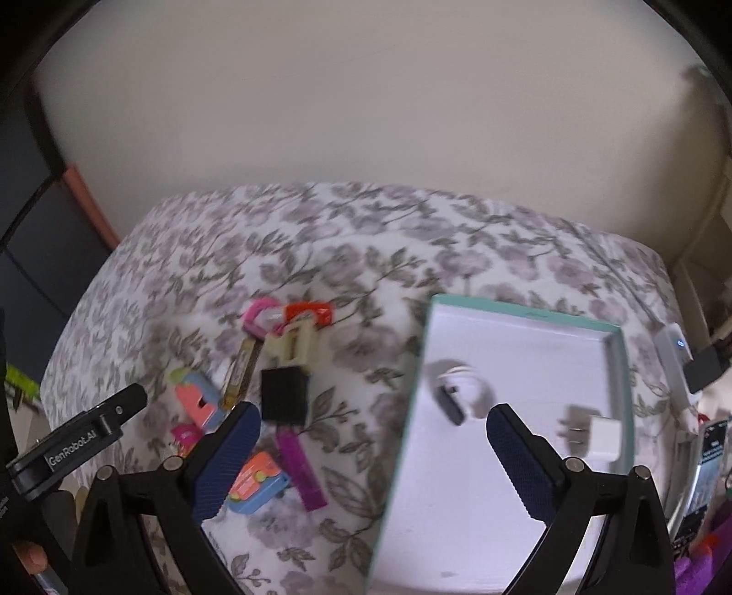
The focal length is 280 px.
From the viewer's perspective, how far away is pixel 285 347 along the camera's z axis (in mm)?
277

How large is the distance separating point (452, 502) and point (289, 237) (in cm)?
40.2

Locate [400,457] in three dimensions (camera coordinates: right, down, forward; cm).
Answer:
(2.2, 10.5, 20.1)

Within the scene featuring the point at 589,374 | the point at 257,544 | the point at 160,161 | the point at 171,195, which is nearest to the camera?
the point at 257,544

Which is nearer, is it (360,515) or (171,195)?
(360,515)

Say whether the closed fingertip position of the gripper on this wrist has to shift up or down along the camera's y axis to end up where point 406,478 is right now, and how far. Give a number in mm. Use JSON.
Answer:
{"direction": "down", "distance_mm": 97}

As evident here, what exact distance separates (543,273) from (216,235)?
537 millimetres

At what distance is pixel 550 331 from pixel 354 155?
41.8 cm

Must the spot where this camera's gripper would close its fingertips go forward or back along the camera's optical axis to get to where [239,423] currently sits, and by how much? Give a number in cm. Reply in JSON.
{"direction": "back", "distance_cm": 4.3}

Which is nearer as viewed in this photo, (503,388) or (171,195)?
(503,388)

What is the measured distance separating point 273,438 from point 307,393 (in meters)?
0.057

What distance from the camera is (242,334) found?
1.049 feet

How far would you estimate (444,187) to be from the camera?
0.430 metres

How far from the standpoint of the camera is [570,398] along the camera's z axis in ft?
0.742

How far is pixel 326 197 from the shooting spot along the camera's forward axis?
45.1 cm

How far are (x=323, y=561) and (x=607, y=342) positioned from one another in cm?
38.1

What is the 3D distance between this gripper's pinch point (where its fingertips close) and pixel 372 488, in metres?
0.138

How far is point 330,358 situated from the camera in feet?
0.951

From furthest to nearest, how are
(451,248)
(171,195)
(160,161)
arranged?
(171,195) → (160,161) → (451,248)

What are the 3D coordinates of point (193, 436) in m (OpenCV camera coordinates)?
(-0.181, 0.116, 0.228)

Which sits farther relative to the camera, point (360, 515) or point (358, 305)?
point (358, 305)

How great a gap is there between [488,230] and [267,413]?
0.362m

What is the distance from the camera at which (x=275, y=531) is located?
197mm

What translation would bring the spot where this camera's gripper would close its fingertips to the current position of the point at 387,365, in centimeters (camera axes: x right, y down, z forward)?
(1.5, 0.6, 14.9)

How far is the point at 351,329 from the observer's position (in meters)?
0.304

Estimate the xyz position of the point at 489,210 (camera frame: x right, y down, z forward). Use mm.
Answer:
(185, -175, 389)

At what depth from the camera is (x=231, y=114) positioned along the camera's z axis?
1.387ft
